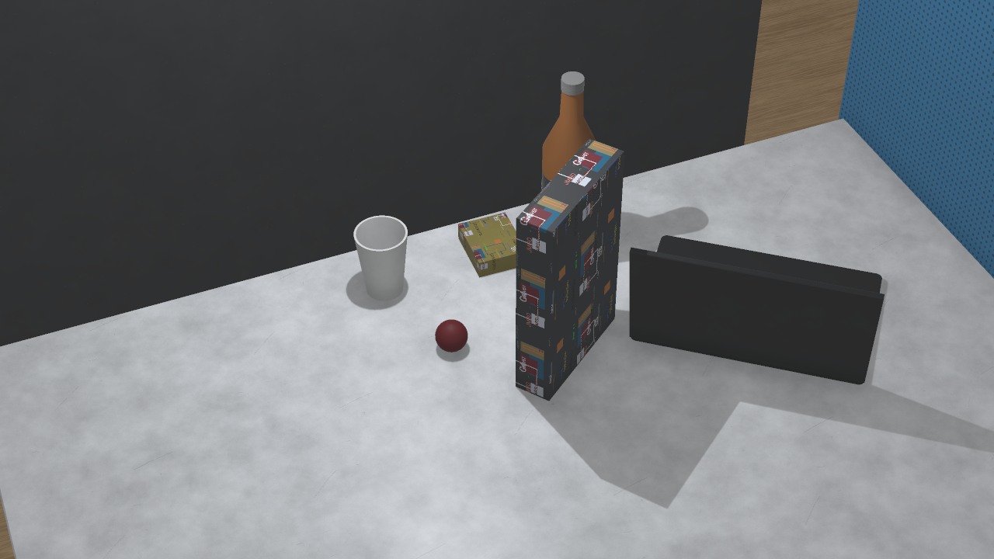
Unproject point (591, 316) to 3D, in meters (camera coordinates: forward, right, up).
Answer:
(2.093, 0.123, -0.048)

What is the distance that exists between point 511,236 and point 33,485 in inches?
28.73

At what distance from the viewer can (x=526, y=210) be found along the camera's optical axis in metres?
1.90

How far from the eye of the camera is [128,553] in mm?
1894

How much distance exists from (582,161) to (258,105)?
0.67m

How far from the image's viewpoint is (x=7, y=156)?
232.0 centimetres

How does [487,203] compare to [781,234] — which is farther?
[487,203]

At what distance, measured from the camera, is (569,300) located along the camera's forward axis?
2002 millimetres

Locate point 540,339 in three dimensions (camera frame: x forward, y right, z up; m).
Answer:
(2.003, 0.054, -0.075)

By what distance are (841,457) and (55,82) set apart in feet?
3.94

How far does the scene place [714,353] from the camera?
2121 mm

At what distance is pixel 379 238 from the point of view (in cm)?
220.3

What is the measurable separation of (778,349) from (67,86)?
3.491ft

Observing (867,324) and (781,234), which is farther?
(781,234)

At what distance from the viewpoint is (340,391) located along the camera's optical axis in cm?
208.4

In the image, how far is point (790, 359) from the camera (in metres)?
2.08

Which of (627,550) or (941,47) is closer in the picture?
(627,550)
